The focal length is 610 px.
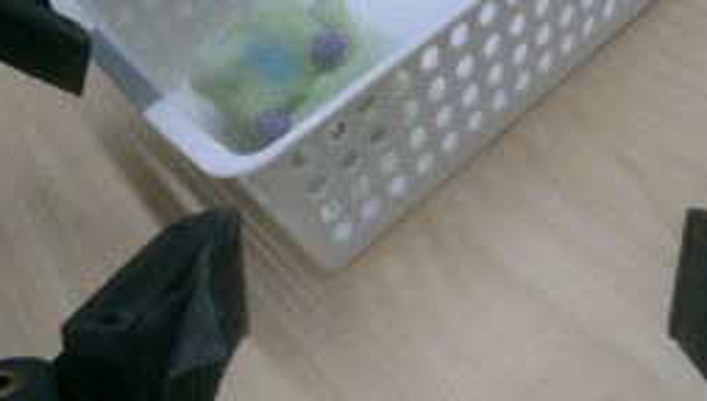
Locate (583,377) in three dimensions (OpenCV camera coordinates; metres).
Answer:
(0.078, 0.060, 0.200)

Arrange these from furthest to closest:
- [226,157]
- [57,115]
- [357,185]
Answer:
[57,115] → [357,185] → [226,157]

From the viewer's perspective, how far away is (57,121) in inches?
15.70

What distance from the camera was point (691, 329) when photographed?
0.092 meters

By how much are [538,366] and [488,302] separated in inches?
1.23

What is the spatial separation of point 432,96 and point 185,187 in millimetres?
153

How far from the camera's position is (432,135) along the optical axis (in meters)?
0.240

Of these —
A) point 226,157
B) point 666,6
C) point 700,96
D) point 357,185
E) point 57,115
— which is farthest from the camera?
point 57,115

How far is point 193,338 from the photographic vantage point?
0.253ft

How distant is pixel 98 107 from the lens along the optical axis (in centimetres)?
39.4

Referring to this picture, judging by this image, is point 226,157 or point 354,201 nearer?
point 226,157

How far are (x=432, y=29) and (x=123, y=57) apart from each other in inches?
5.18

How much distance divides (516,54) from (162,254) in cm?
20.3

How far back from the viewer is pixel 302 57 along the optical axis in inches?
11.02

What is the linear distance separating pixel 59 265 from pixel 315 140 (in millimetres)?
184

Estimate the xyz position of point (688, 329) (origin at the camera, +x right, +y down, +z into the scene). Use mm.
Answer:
(54, 21, 93)

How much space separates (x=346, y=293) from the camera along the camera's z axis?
0.251 meters

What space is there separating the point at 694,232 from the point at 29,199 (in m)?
0.359

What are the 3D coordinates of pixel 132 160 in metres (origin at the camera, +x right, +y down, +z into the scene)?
(-0.123, -0.023, 0.350)

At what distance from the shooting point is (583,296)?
217mm

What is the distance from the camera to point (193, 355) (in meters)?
0.076

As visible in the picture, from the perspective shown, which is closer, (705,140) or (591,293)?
(591,293)
